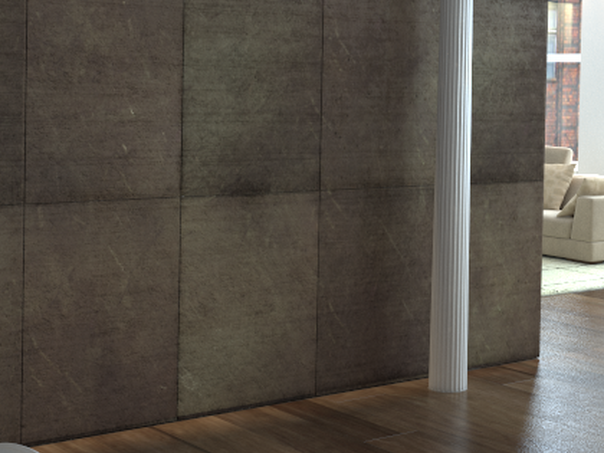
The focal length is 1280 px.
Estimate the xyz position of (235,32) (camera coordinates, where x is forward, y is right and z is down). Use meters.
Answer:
(5.80, -0.30, -0.88)

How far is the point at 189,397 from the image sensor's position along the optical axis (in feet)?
19.3

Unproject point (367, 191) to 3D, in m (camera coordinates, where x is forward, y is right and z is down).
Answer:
(6.33, 0.32, -0.17)

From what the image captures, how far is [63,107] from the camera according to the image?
17.6 ft

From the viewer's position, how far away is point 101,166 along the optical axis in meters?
5.50

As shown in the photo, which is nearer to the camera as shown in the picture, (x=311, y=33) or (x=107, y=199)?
(x=107, y=199)

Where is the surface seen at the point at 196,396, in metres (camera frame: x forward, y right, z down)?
(5.89, -0.47, 0.76)

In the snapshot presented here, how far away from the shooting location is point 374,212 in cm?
637

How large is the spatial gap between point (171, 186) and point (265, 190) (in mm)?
491

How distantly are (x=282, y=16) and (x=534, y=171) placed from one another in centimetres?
186

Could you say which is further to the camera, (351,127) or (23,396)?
(351,127)

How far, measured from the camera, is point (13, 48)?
5223mm

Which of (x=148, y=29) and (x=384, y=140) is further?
(x=384, y=140)

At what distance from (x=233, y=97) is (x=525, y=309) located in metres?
2.23

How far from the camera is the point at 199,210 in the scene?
5.79 metres

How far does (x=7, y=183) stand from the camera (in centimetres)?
527

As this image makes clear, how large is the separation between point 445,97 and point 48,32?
1982 millimetres

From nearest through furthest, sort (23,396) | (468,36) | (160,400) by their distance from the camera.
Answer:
(23,396) < (160,400) < (468,36)

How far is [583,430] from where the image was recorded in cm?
568

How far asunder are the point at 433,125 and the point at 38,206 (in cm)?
215

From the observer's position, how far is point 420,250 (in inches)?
258

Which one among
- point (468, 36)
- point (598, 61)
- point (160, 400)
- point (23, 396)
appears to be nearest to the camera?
point (23, 396)

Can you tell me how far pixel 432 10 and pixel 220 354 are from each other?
2.03 meters
